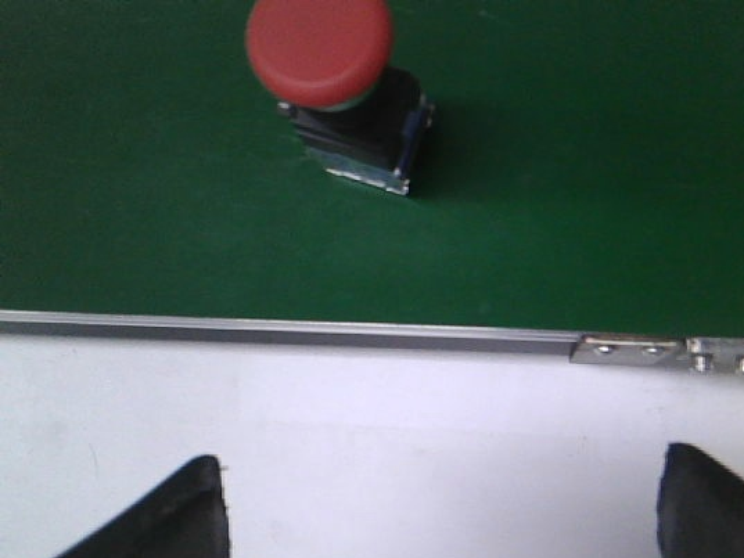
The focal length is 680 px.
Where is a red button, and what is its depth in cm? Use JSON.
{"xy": [319, 51], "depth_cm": 16.2}
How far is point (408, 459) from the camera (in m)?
0.291
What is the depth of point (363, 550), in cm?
28.7
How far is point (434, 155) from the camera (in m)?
0.242
